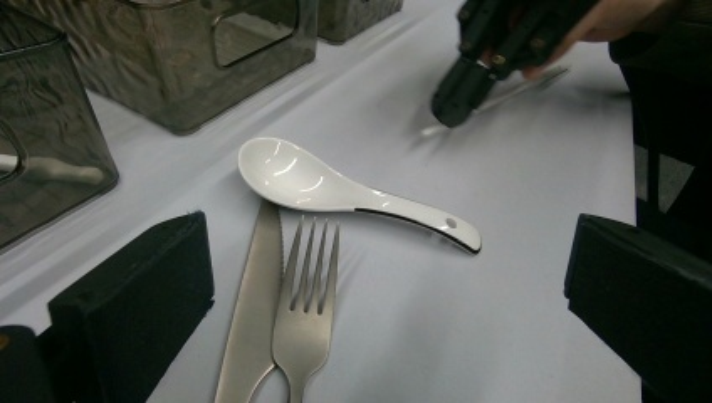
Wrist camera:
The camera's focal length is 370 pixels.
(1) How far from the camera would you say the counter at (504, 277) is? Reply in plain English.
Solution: Approximately 18.5 cm.
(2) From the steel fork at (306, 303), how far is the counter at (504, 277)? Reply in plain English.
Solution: ~10.1 cm
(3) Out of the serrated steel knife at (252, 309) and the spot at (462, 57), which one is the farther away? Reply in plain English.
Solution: That's the spot at (462, 57).
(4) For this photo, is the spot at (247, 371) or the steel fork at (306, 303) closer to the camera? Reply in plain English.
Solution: The spot at (247, 371) is closer.
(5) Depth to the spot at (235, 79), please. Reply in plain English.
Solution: The depth is 24.2 cm.
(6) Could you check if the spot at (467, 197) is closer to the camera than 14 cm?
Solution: no
